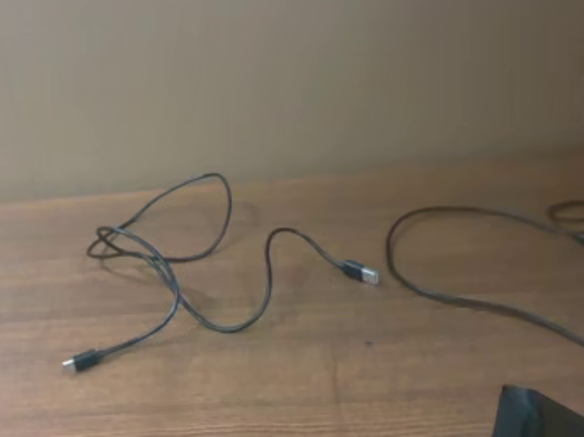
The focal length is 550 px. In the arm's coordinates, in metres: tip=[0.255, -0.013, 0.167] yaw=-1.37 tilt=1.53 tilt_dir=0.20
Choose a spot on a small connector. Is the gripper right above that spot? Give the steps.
Small connector: at (356, 271)
Where the gripper would land: below the picture
Error right in the picture ≈ 0.076 m
Error up in the picture ≈ 0.296 m
Picture right, in the arm's axes = (cos(yaw), sin(yaw)) = (cos(-1.37), sin(-1.37)) = (0.199, -0.980)
Picture up, in the arm's axes = (-sin(yaw), cos(yaw)) = (0.980, 0.199)
Move = error right × picture right + error up × picture up = 0.076 × (0.199, -0.980) + 0.296 × (0.980, 0.199) = (0.305, -0.016) m
Goal = tip + move = (0.255, -0.013) + (0.305, -0.016) = (0.560, -0.029) m
Length of the move = √(0.305² + (-0.016)²) = 0.305 m
Lined up (within 0.02 m)? 0.305 ≥ 0.02, so no
